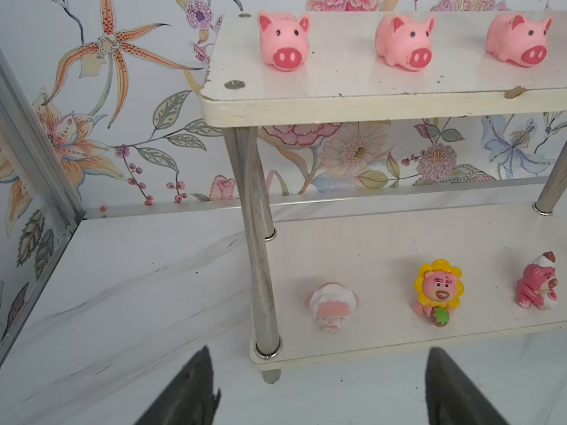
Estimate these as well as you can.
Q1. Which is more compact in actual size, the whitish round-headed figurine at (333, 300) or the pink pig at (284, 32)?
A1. the pink pig

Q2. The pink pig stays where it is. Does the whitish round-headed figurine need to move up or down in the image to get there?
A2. up

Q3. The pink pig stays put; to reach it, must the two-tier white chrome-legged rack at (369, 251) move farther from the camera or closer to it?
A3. closer

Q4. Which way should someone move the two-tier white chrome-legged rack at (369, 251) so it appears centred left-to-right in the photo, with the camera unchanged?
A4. left

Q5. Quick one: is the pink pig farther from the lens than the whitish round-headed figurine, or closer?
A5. closer

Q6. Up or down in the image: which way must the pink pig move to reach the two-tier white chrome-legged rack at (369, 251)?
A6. down

